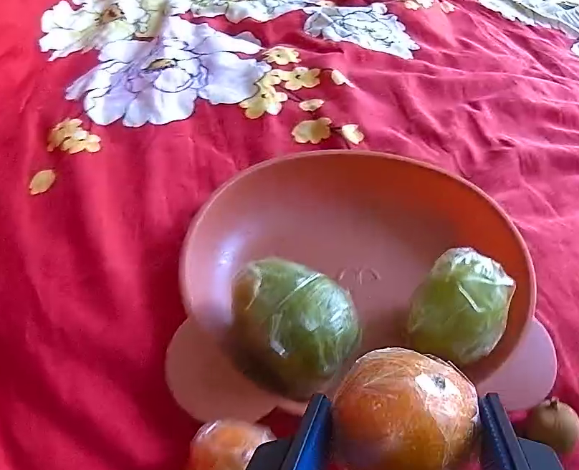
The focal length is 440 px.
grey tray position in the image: not in frame
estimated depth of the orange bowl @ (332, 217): 0.21 metres
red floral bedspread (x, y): (547, 167)
